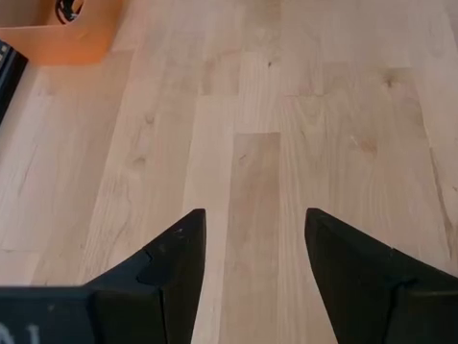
> You're looking through the wrist camera. How would you move to aim straight at the orange container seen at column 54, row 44?
left by 8.7 inches; up by 3.0 inches
> Advance the TCP 20 inches along its approach direction: would it remain short of the orange container?
no
